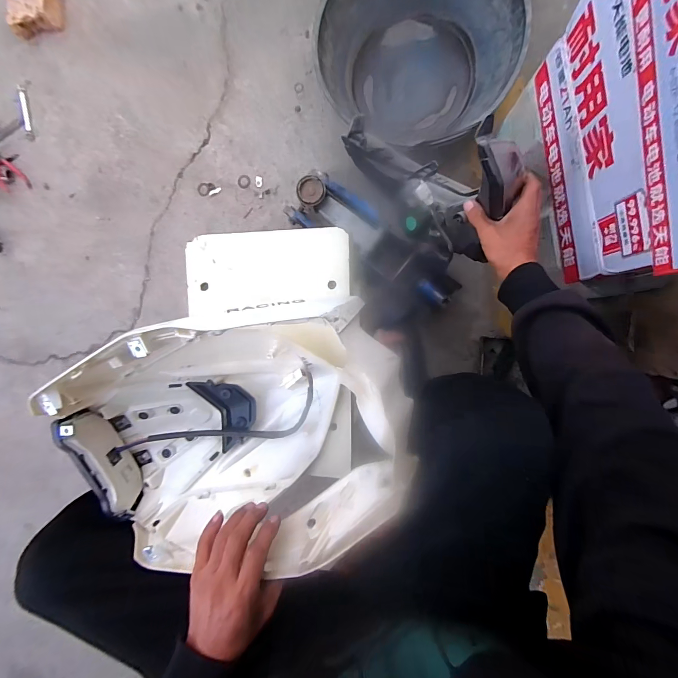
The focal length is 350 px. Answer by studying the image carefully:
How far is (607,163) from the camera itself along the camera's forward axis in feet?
1.325

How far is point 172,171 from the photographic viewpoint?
86.2 cm

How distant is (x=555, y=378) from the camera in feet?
1.245

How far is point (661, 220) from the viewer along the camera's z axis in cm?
32.4

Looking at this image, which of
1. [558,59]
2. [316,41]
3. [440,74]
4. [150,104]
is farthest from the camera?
[150,104]

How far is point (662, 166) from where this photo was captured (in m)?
0.315

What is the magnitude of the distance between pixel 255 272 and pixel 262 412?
193mm

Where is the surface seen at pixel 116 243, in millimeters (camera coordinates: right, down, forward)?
(-567, -243, 898)

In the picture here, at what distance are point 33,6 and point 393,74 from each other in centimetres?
87.0

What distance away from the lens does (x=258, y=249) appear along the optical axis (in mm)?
482

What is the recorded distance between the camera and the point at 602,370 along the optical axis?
0.356 meters

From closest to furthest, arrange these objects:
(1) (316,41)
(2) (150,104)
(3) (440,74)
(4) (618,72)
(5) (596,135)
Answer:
1. (4) (618,72)
2. (5) (596,135)
3. (1) (316,41)
4. (3) (440,74)
5. (2) (150,104)

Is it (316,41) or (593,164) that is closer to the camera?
(593,164)

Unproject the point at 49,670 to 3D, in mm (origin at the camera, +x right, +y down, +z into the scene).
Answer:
(-889, 1018, 1083)

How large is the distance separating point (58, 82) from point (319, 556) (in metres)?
1.241

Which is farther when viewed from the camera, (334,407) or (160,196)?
(160,196)

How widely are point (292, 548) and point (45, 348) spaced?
91.6cm

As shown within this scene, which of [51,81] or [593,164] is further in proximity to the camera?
[51,81]

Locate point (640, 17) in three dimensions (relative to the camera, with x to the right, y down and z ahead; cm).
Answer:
(27.6, -29.4, 32.3)

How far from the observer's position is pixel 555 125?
49.4cm

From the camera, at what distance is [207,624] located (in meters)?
0.357

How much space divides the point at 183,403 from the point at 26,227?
2.764 feet

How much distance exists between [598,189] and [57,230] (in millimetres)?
1175
